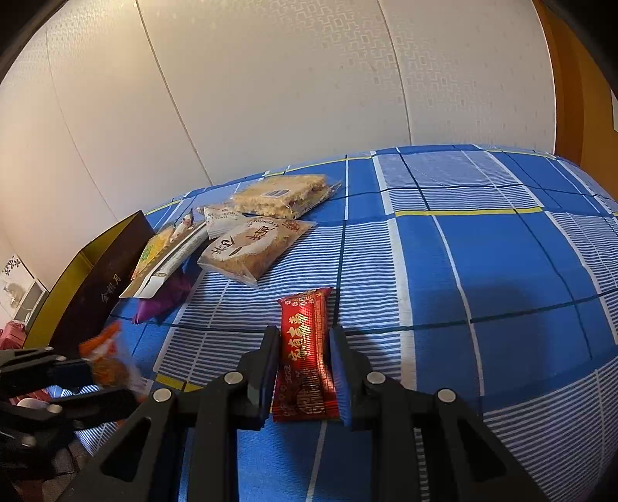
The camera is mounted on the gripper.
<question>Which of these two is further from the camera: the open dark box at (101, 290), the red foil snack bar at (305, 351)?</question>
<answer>the open dark box</answer>
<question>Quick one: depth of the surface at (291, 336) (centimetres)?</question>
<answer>Its depth is about 11.9 centimetres.</answer>
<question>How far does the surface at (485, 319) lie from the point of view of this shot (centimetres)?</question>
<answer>10.2 centimetres or so.</answer>
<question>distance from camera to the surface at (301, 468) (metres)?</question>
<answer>It's roughly 0.080 metres from the lens.</answer>
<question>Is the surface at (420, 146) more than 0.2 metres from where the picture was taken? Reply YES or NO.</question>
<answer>YES.</answer>
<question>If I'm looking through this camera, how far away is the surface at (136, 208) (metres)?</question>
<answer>The camera is 0.509 metres from the surface at (136, 208).</answer>
